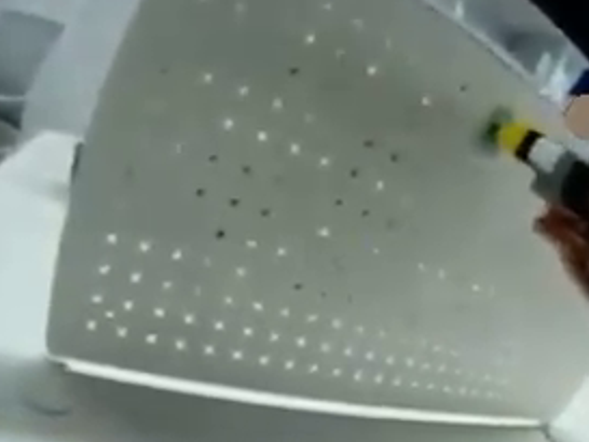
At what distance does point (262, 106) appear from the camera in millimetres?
311

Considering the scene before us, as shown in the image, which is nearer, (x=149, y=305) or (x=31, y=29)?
(x=149, y=305)

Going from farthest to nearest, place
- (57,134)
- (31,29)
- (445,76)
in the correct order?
1. (31,29)
2. (57,134)
3. (445,76)

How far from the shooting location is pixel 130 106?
28.7cm

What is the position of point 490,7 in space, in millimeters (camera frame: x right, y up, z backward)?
(1310, 1599, -2822)

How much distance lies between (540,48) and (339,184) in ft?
9.84

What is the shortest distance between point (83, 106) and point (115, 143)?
2.40 m

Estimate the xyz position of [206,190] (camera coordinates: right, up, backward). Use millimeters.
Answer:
(-63, 23, -324)

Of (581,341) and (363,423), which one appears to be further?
(581,341)

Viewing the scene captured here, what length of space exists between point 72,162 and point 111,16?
184.9 centimetres

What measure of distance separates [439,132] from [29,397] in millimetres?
384

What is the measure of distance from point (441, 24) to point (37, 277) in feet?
1.50

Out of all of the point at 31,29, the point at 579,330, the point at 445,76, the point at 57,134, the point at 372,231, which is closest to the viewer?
the point at 445,76

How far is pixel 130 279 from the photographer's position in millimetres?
332

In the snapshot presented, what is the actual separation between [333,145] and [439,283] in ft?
0.57

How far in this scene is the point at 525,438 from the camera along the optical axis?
53.4cm

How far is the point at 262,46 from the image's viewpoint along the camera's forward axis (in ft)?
0.96

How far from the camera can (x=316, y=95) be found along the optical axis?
31.7cm

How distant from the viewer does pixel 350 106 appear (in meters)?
0.33

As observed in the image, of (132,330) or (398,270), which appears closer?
(132,330)

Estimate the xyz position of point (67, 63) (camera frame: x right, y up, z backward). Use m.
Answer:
(-1.250, 0.916, -2.214)

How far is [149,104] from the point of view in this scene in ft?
0.95

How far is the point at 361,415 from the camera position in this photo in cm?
45.5
